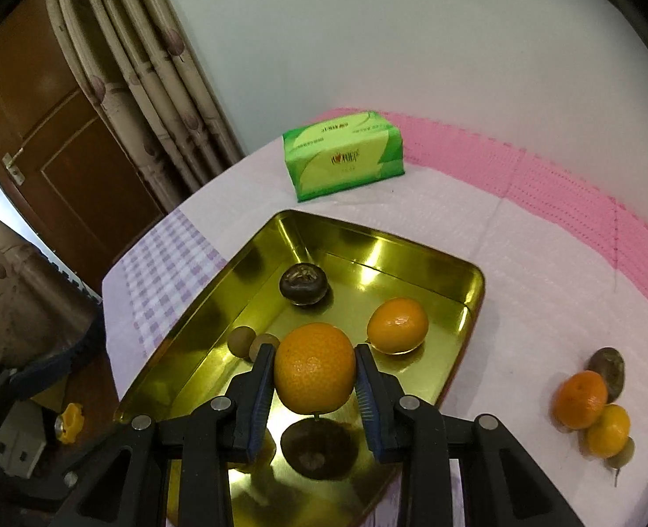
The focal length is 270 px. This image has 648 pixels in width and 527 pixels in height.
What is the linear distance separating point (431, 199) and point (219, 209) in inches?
11.03

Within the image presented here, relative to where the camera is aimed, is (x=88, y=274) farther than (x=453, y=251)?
Yes

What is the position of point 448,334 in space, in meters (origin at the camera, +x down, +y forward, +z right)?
(0.048, 0.173, 0.088)

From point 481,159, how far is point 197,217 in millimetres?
409

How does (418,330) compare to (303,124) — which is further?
(303,124)

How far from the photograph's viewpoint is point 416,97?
388 millimetres

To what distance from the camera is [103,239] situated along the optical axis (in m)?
0.935

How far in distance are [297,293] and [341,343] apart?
0.107 m

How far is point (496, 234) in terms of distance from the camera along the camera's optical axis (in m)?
0.219

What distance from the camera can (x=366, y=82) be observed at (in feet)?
1.428

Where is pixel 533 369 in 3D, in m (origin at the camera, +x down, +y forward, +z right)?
(0.070, 0.137, 0.148)

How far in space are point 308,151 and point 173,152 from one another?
0.905 meters

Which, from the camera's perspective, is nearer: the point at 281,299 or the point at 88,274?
the point at 281,299

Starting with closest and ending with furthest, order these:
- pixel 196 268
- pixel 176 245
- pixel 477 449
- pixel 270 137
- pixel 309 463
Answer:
pixel 477 449, pixel 309 463, pixel 196 268, pixel 176 245, pixel 270 137

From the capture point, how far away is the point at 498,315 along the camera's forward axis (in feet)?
0.561

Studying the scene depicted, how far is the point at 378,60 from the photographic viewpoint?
375mm

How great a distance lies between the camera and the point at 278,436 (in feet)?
0.505

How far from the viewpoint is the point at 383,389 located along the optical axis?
84 mm

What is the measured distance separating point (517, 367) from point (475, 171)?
0.784 ft

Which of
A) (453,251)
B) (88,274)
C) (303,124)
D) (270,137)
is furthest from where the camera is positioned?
(88,274)

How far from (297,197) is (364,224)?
93 millimetres

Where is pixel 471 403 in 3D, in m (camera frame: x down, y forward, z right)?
(0.087, 0.138, 0.096)

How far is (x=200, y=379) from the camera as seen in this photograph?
0.637ft
